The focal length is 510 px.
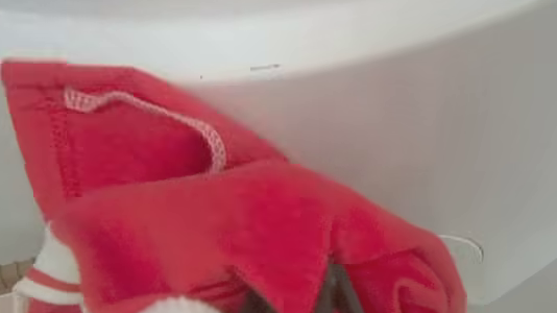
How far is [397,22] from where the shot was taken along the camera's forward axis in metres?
0.18

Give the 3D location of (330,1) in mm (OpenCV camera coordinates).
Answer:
(17, -51, 178)

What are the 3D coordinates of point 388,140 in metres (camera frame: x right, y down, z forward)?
(0.046, -0.006, 0.214)

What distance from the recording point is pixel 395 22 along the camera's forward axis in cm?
17.6

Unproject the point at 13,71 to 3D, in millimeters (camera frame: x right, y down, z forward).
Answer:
(-85, -27, 170)

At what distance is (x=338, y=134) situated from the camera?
0.21 meters

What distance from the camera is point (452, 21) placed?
175mm

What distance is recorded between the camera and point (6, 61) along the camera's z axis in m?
0.17

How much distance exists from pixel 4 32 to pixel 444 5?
0.15 metres

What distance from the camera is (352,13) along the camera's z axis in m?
0.18

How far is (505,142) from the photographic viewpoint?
22.0cm

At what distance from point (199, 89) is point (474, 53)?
98 mm

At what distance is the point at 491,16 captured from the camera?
0.17 m

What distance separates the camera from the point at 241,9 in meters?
0.18
